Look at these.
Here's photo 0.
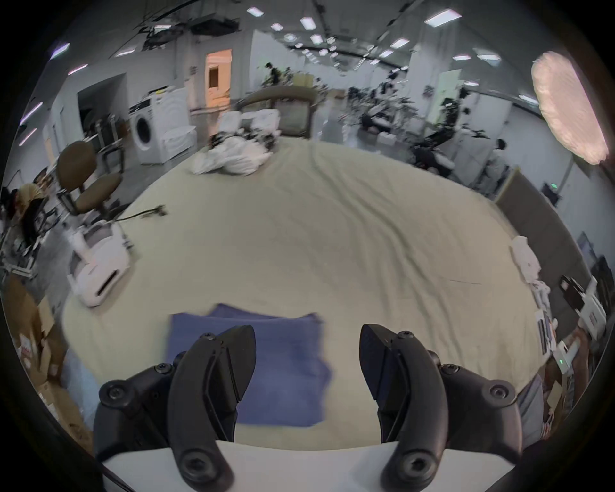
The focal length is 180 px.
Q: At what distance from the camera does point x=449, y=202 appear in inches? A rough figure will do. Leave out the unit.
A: 26
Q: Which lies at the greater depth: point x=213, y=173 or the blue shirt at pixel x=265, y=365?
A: point x=213, y=173
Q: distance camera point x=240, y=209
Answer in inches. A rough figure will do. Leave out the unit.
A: 19
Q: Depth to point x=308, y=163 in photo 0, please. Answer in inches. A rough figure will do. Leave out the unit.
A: 28
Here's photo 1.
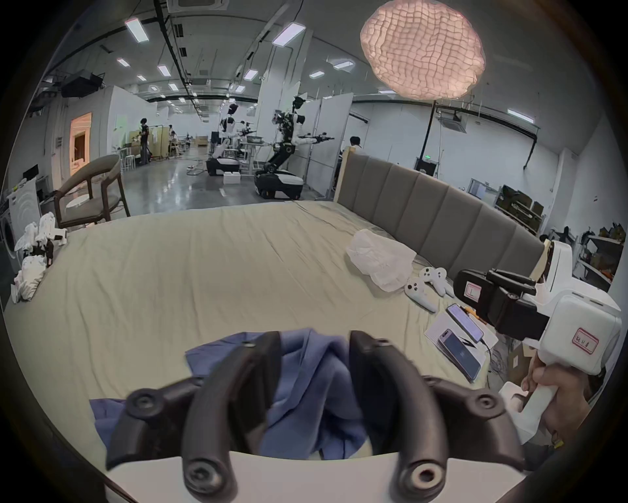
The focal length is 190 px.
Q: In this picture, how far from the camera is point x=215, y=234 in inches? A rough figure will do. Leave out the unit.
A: 24
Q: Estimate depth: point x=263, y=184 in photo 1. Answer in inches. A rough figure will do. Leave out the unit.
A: 94
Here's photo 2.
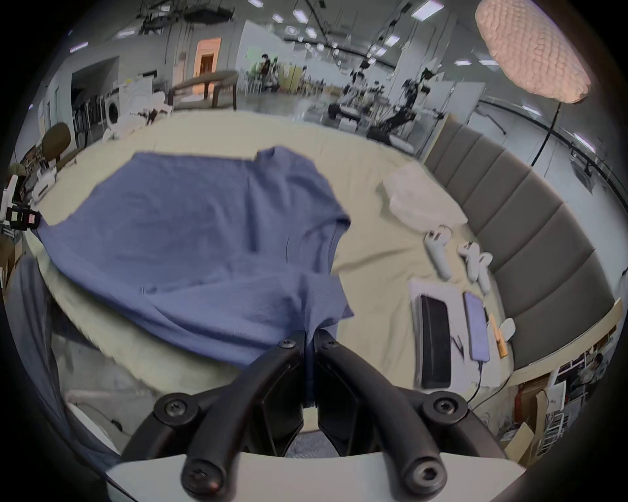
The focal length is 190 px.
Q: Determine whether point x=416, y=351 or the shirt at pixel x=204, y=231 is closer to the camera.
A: point x=416, y=351
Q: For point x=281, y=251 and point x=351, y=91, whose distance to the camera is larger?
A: point x=351, y=91
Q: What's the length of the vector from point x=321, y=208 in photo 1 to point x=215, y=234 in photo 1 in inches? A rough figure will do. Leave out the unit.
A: 24
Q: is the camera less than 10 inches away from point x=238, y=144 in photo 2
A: No.
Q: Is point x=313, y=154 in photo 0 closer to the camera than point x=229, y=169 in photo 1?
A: Yes.
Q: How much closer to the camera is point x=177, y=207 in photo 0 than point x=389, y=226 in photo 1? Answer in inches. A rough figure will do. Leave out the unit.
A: 17
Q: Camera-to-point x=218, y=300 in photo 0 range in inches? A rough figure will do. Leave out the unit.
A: 12
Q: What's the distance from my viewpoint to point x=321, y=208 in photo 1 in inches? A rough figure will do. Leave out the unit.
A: 41
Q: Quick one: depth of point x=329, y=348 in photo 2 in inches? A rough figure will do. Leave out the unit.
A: 3
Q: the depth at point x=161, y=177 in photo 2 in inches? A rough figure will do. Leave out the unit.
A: 13
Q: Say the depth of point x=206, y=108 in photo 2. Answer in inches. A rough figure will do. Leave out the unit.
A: 39
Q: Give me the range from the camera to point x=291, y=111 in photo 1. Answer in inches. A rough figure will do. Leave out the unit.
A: 84
